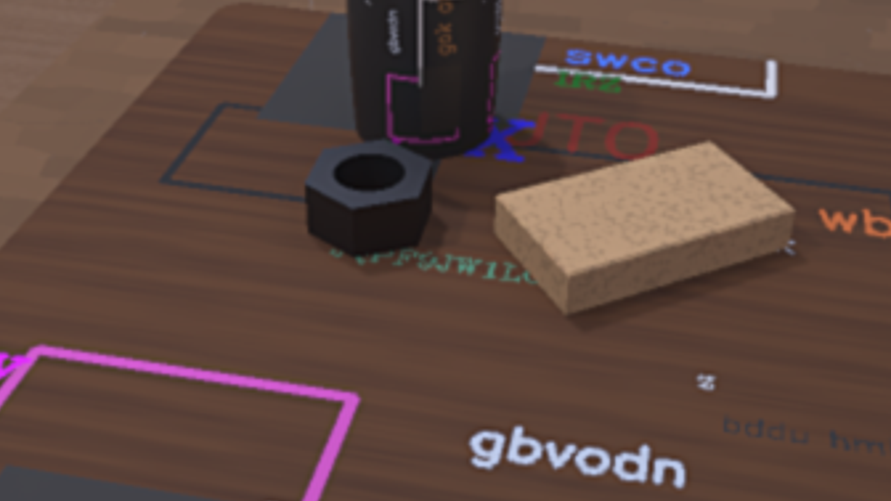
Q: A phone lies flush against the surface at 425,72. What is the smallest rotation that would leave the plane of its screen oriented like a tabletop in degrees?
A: 89
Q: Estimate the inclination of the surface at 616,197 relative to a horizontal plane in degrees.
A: 0
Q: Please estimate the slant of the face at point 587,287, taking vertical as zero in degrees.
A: 0
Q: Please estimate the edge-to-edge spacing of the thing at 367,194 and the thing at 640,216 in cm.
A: 2.0
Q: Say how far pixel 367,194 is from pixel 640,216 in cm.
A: 7.5
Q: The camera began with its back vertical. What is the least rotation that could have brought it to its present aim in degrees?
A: 36
